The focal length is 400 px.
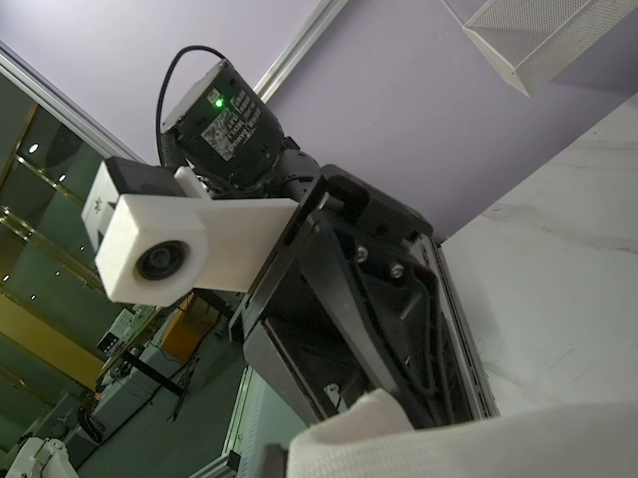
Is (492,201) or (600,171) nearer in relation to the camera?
(600,171)

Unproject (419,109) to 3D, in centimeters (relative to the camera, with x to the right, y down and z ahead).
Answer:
(16.2, -20.0, 67.5)

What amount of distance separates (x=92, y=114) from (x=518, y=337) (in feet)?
2.49

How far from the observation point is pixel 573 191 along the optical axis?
0.57 m

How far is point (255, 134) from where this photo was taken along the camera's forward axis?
228 mm

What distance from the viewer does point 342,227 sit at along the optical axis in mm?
175

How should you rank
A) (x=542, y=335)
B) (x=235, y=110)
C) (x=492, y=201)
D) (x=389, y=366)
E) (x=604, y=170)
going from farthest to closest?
(x=492, y=201)
(x=604, y=170)
(x=542, y=335)
(x=235, y=110)
(x=389, y=366)

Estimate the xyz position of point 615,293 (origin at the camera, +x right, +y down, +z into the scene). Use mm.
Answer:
(306, 53, 443)

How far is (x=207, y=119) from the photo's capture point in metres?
0.21

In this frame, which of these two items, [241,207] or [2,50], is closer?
[241,207]

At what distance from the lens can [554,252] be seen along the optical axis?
1.752ft

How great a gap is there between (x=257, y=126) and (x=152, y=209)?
10.7cm

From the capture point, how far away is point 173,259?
151mm

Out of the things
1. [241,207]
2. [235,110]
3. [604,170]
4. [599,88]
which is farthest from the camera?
[599,88]

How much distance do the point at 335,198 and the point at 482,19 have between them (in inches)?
20.88

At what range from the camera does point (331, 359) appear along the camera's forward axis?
7.41 inches

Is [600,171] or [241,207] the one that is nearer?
[241,207]

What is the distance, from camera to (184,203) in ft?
0.49

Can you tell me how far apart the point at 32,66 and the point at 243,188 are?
2.236ft

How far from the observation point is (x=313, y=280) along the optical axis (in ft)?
0.54

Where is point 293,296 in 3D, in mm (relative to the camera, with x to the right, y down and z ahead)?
(-12, 24, 185)

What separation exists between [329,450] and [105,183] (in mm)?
115

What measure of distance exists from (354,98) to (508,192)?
28.9 centimetres
